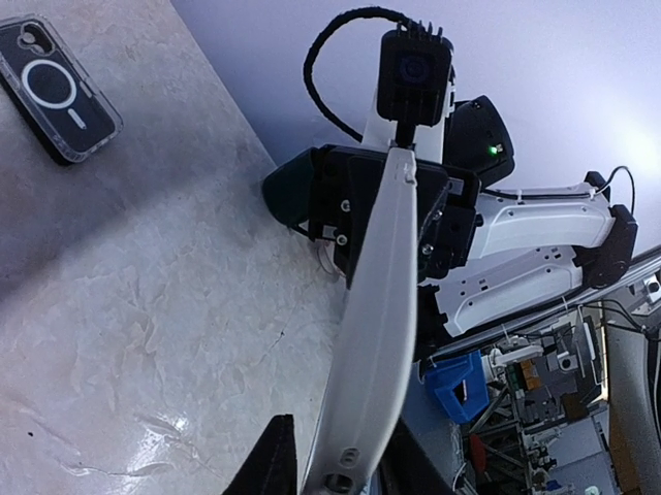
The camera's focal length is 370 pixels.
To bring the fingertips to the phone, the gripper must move 225 mm to the left, 107 mm up and 186 mm forward.
